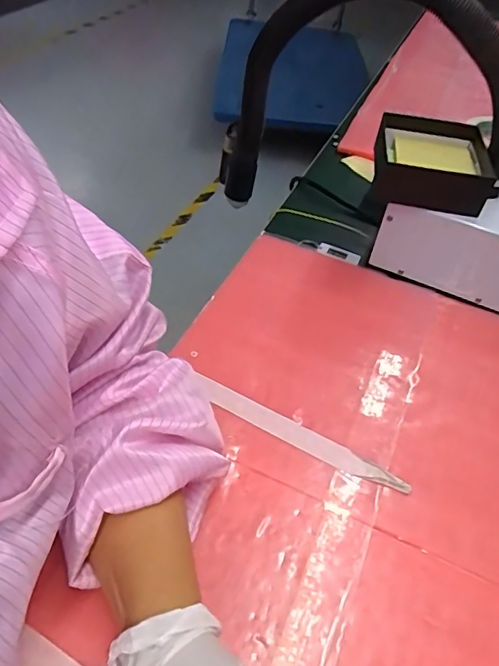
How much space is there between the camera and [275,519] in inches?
13.53

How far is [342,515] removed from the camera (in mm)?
350

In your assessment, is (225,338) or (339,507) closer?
(339,507)

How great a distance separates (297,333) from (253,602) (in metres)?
0.24

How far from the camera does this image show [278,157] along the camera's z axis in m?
2.12

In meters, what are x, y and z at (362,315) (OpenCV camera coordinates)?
(0.111, -0.017, 0.494)

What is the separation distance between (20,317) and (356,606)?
0.867 ft

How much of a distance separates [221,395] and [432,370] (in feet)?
0.63

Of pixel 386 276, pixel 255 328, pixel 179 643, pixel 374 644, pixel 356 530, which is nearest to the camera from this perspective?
pixel 179 643

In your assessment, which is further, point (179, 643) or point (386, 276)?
point (386, 276)

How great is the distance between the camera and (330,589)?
0.32 metres

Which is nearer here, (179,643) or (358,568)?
(179,643)

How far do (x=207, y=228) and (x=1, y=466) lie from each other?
6.032 ft

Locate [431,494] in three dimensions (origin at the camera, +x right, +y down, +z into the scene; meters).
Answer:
(0.132, 0.118, 0.369)

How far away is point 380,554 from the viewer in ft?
1.10

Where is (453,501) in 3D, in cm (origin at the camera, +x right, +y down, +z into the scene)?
(14.8, 12.2, 36.7)

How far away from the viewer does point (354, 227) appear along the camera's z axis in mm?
604

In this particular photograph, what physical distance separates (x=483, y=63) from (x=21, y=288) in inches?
16.15

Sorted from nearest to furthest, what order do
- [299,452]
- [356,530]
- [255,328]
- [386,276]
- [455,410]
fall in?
[356,530]
[299,452]
[455,410]
[255,328]
[386,276]

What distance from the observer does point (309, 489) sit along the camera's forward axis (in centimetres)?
36.2

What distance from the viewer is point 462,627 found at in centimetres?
31.2

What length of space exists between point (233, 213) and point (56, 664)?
1.78m

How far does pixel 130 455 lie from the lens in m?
0.27
